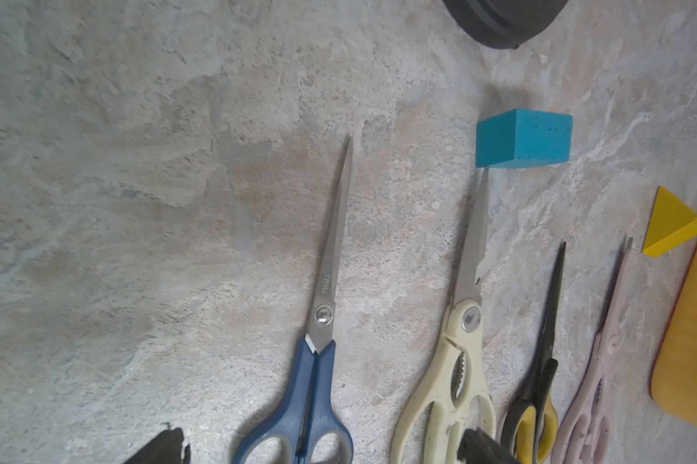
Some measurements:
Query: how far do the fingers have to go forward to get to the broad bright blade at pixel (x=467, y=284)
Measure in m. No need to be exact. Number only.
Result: 0.10
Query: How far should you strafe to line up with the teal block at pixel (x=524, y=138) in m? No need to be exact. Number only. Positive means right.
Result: 0.11
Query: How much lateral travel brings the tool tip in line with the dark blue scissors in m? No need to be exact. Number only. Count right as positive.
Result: -0.01
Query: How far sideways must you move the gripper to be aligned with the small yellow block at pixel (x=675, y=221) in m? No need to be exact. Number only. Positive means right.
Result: 0.31
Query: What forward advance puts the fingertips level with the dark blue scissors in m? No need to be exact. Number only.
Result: 0.04
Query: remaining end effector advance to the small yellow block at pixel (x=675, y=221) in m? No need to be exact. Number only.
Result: 0.19
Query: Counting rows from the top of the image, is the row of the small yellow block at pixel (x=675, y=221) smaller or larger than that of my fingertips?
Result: smaller
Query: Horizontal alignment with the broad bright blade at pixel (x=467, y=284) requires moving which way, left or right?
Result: right
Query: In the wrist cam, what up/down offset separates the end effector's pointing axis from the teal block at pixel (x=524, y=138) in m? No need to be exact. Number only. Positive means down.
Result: -0.08
